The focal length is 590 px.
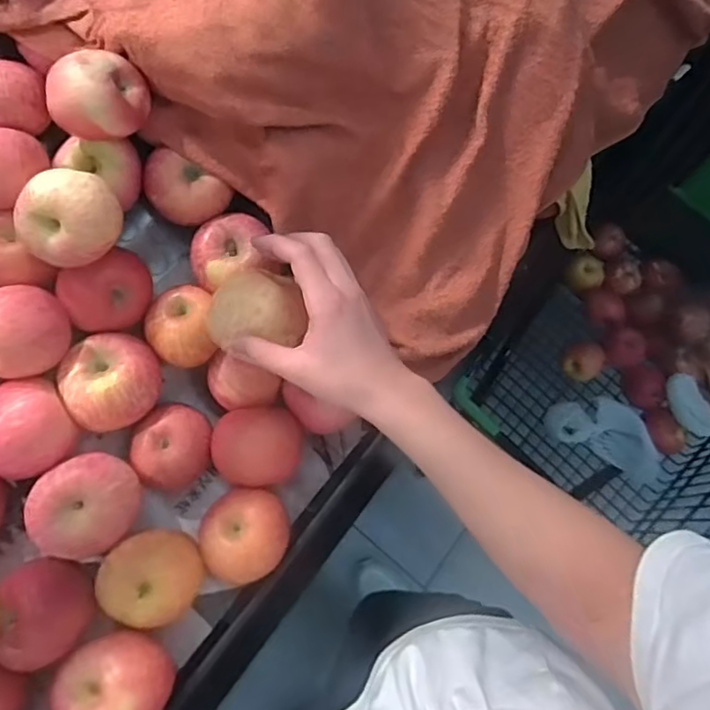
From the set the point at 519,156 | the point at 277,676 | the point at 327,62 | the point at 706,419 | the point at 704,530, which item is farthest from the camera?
the point at 277,676

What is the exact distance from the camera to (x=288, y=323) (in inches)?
18.87

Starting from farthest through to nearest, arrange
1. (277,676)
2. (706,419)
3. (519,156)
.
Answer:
(277,676) → (706,419) → (519,156)

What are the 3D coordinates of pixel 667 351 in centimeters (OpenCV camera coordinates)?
(53.3, -1.1, 102.7)

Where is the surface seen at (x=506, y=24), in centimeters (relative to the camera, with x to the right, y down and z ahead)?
(13.0, -28.4, 47.6)

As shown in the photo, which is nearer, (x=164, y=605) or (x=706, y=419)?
(x=164, y=605)

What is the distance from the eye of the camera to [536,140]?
0.516 metres

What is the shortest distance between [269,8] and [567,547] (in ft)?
1.499

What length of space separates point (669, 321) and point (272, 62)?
0.862m

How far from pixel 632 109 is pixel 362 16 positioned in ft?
1.101

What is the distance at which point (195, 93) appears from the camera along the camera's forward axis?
1.507ft

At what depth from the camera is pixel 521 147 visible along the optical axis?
520 millimetres

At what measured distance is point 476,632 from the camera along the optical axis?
20.10 inches

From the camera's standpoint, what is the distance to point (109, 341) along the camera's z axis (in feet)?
1.672

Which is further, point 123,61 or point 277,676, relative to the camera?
point 277,676

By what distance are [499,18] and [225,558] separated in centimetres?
50.2

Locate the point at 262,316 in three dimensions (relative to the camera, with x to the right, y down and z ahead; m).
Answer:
(-0.073, -0.032, 0.471)

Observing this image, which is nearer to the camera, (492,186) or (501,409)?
(492,186)

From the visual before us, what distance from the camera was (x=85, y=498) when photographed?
49.3 centimetres

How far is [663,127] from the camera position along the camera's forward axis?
1.214 meters

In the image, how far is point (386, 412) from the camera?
0.442m

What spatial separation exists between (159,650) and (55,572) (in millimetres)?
100

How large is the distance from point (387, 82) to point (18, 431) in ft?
1.341
